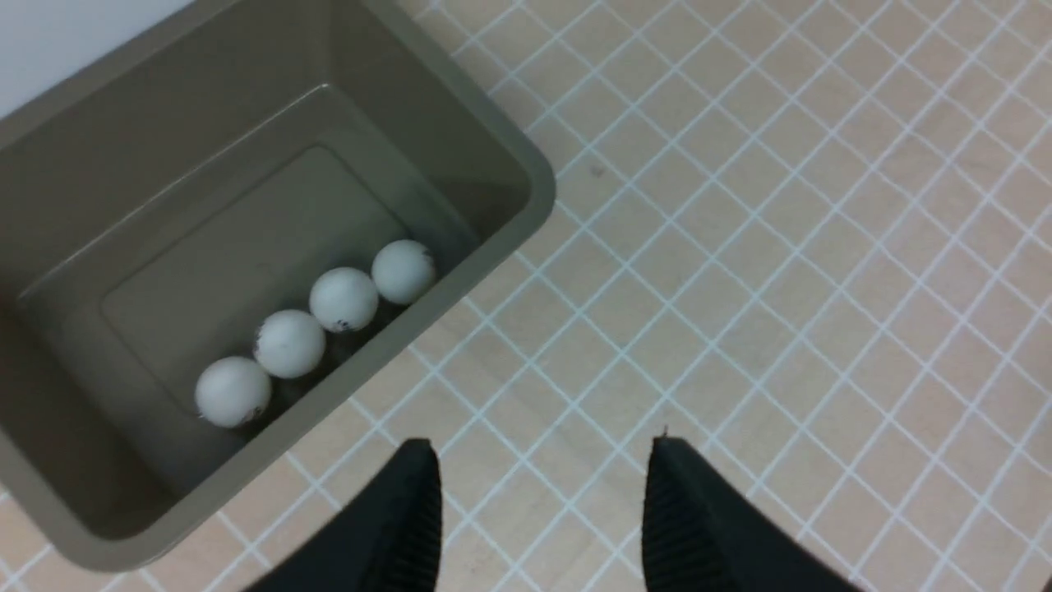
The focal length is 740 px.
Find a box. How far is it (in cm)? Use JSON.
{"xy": [165, 123], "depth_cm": 44.0}
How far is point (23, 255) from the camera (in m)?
0.42
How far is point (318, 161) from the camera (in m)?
0.49
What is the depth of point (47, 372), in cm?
41.6
